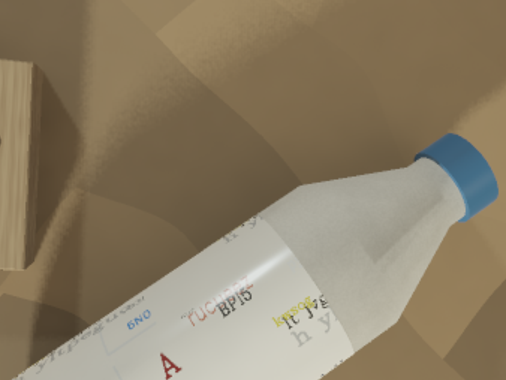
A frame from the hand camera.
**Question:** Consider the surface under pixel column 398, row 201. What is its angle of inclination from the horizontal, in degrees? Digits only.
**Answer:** 38

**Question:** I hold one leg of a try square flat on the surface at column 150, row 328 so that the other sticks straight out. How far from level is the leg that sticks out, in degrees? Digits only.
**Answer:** 40

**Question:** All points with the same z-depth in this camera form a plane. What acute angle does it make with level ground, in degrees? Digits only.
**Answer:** 11

